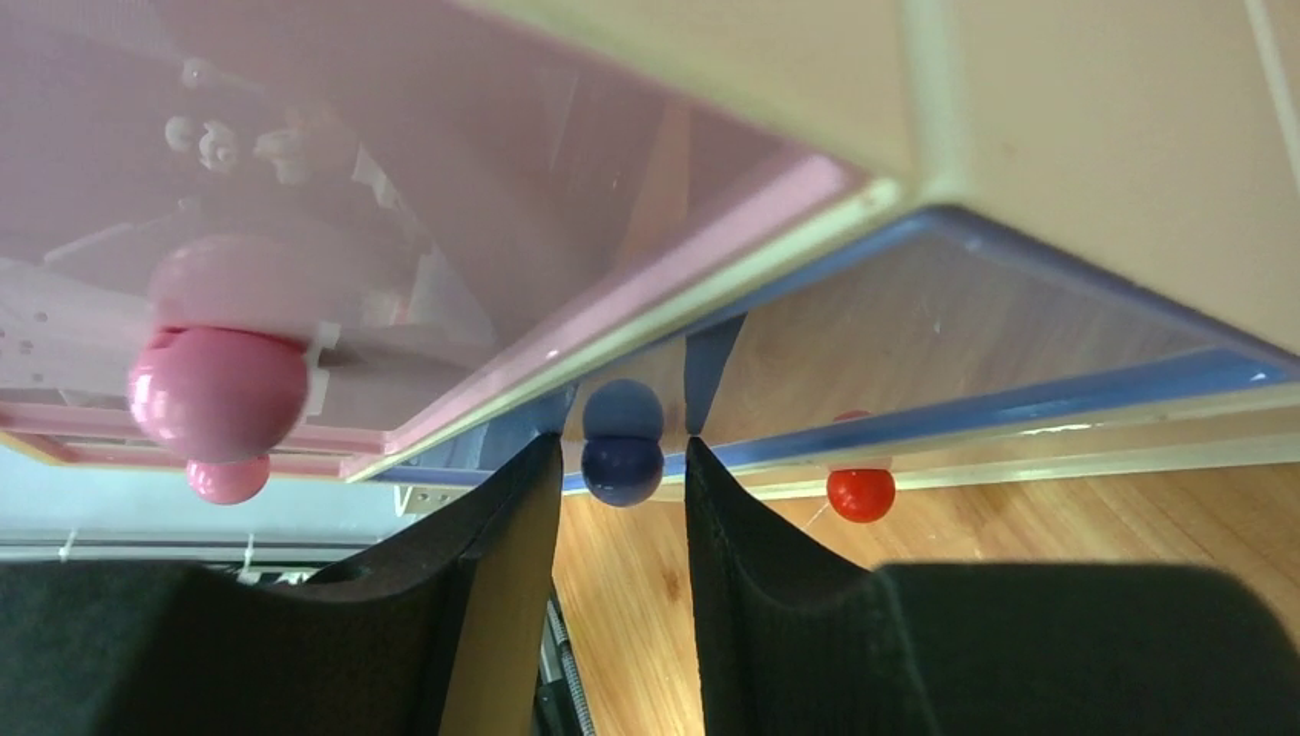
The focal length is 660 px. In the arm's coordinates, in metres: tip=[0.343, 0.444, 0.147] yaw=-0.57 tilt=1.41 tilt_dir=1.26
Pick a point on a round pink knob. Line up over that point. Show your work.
Round pink knob: pixel (218, 379)
Where the gripper would land: (617, 450)
Offset right in the picture ≈ 0.040 m (measured in the arm's xy plane; from this camera angle, the point appears left of the landing spot)
Offset up in the picture ≈ -0.012 m (measured in the arm's xy plane; from this camera angle, the point appears above the landing spot)
Picture right, in the arm's axes = (cos(yaw), sin(yaw)) = (cos(-0.57), sin(-0.57)) = (0.842, -0.540)
Picture up, in the arm's axes = (-sin(yaw), cos(yaw)) = (0.540, 0.842)
Move = offset right × picture right + offset up × picture up = 0.040 × (0.842, -0.540) + (-0.012) × (0.540, 0.842) = (0.027, -0.032) m
Target = tip + move = (0.343, 0.444) + (0.027, -0.032) = (0.370, 0.412) m
Length of the move = √(0.027² + (-0.032)²) = 0.042 m
Already lined up (within 0.02 m)? 0.042 ≥ 0.02, so no
